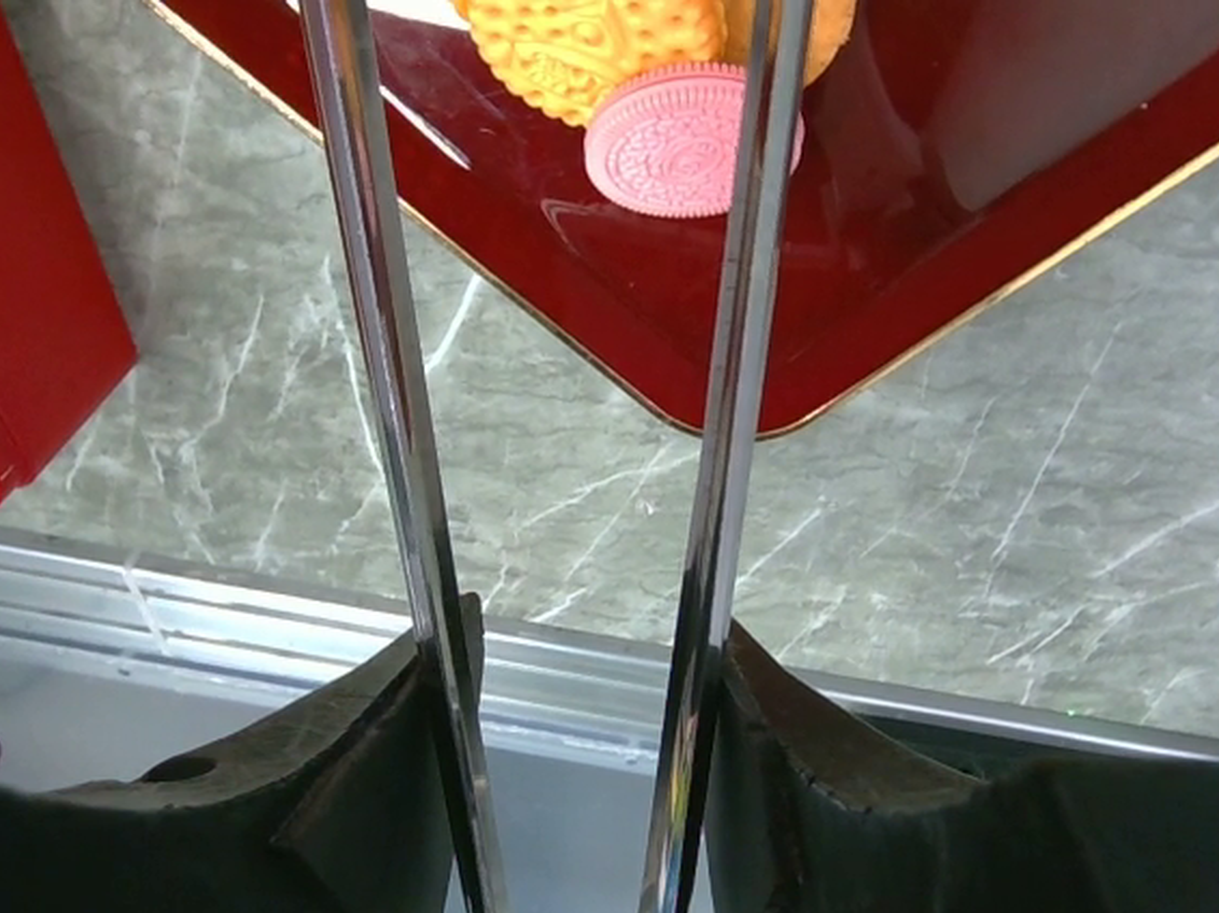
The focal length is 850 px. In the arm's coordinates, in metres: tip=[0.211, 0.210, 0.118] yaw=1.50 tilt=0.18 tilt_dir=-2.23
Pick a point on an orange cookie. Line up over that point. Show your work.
Orange cookie: pixel (561, 54)
Spot straight below the gripper: (653, 308)
Offset right in the picture ≈ -0.017 m
Offset up in the picture ≈ 0.067 m
Picture right, in the arm's axes = (cos(yaw), sin(yaw)) = (cos(1.50), sin(1.50)) = (0.071, 0.997)
Picture up, in the arm's axes = (-sin(yaw), cos(yaw)) = (-0.997, 0.071)
Move = offset right × picture right + offset up × picture up = -0.017 × (0.071, 0.997) + 0.067 × (-0.997, 0.071) = (-0.068, -0.012) m
Goal = tip + move = (0.211, 0.210) + (-0.068, -0.012) = (0.143, 0.198) m
Length of the move = √((-0.068)² + (-0.012)²) = 0.069 m
Lined up already (within 0.02 m)? 0.069 ≥ 0.02, so no
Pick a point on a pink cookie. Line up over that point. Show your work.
Pink cookie: pixel (662, 141)
Spot straight below the gripper: (653, 308)
Offset right in the picture ≈ 0.003 m
Offset up in the picture ≈ 0.052 m
Picture right, in the arm's axes = (cos(yaw), sin(yaw)) = (cos(1.50), sin(1.50)) = (0.071, 0.997)
Picture up, in the arm's axes = (-sin(yaw), cos(yaw)) = (-0.997, 0.071)
Move = offset right × picture right + offset up × picture up = 0.003 × (0.071, 0.997) + 0.052 × (-0.997, 0.071) = (-0.052, 0.007) m
Goal = tip + move = (0.211, 0.210) + (-0.052, 0.007) = (0.159, 0.217) m
Length of the move = √((-0.052)² + 0.007²) = 0.052 m
Lined up already (within 0.02 m)? 0.052 ≥ 0.02, so no
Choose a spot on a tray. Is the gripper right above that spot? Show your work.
Tray: pixel (987, 134)
Spot straight below the gripper: (653, 308)
Offset right in the picture ≈ 0.071 m
Offset up in the picture ≈ 0.049 m
Picture right, in the arm's axes = (cos(yaw), sin(yaw)) = (cos(1.50), sin(1.50)) = (0.071, 0.997)
Picture up, in the arm's axes = (-sin(yaw), cos(yaw)) = (-0.997, 0.071)
Move = offset right × picture right + offset up × picture up = 0.071 × (0.071, 0.997) + 0.049 × (-0.997, 0.071) = (-0.044, 0.074) m
Goal = tip + move = (0.211, 0.210) + (-0.044, 0.074) = (0.167, 0.284) m
Length of the move = √((-0.044)² + 0.074²) = 0.086 m
Lined up (within 0.02 m)? 0.086 ≥ 0.02, so no
